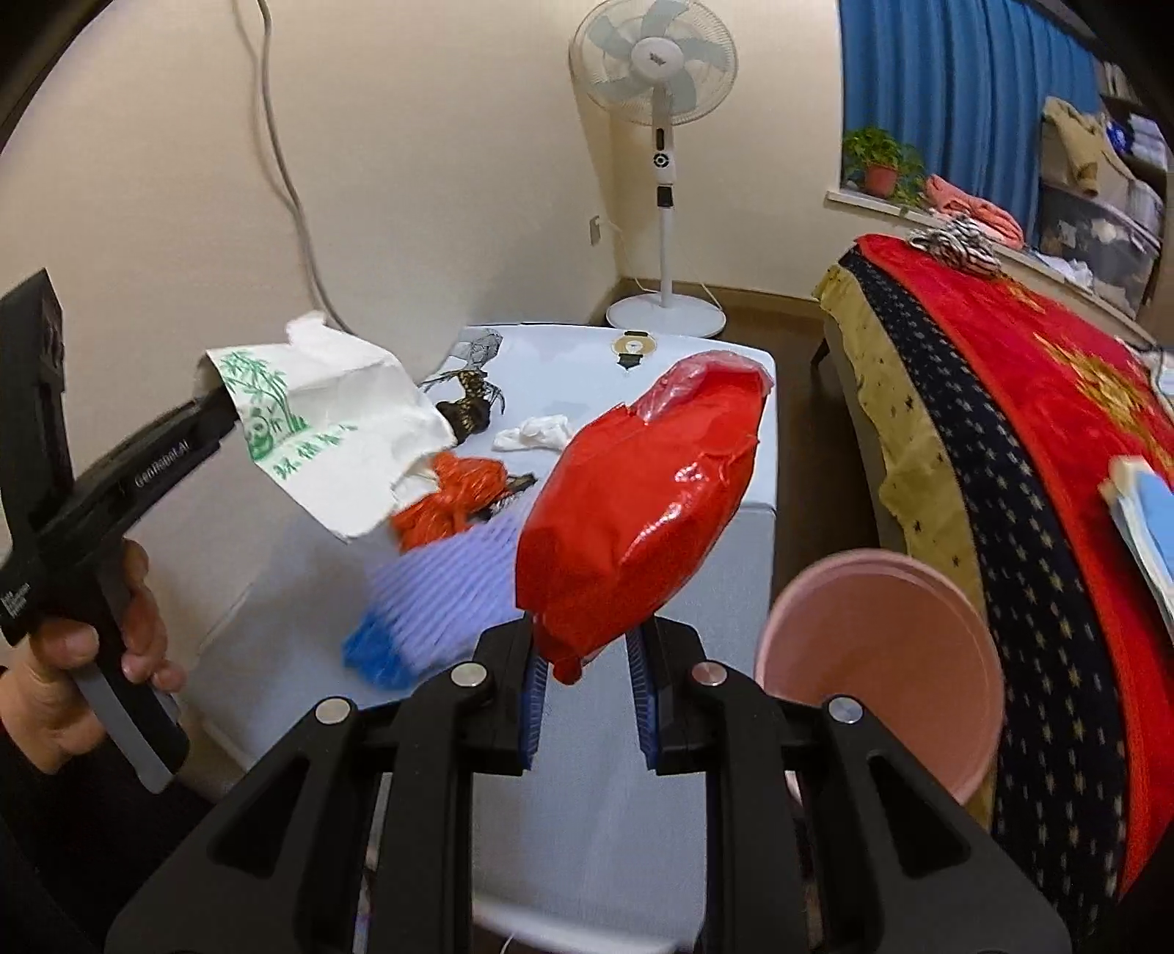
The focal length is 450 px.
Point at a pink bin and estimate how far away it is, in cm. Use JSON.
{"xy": [874, 627], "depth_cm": 37.7}
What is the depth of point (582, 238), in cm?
116.7
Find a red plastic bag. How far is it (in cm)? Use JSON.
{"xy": [646, 488], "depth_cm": 7.2}
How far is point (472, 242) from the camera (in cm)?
66.5
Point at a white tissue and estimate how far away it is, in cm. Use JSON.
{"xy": [340, 428], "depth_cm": 16.8}
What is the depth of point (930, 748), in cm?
27.4
